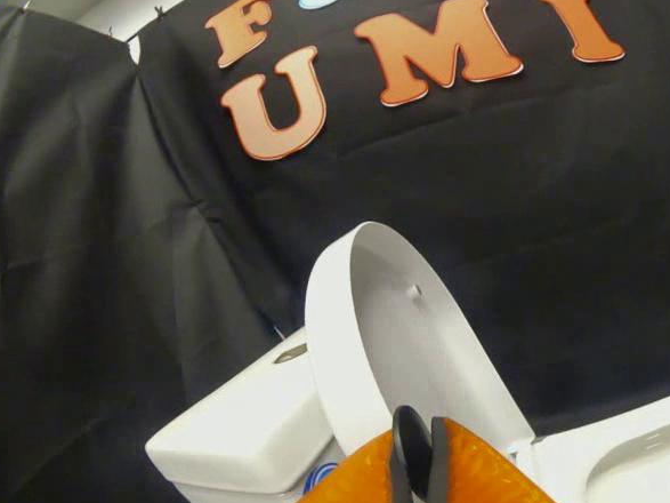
[request] What depth would a depth sensor at the camera report for pixel column 426, row 242 (inches)? Tell me briefly.
[reply] I'd estimate 35.6in.
[request] What depth would a depth sensor at the camera report for pixel column 195, row 296 (inches)? Tell me briefly.
[reply] I'd estimate 42.0in.
[request] What depth would a depth sensor at the camera report for pixel column 551, row 289 (inches)? Tell me briefly.
[reply] I'd estimate 32.4in.
[request] What depth would a depth sensor at the camera report for pixel column 553, row 94 (inches)? Tell me briefly.
[reply] I'd estimate 28.5in.
[request] What depth would a depth sensor at the camera report for pixel column 250, row 125 (inches)? Tell me briefly.
[reply] I'd estimate 39.8in.
[request] What depth would a depth sensor at the camera report for pixel column 300, row 177 (inches)? Tell me briefly.
[reply] I'd estimate 39.3in.
[request] From pixel column 546, row 382, how far is pixel column 426, row 242 (inches)? Tell me briefly.
[reply] About 23.0in.
[request] Say the depth of pixel column 546, row 382. In inches, please. Tell me briefly.
[reply] It's roughly 34.7in from the lens.
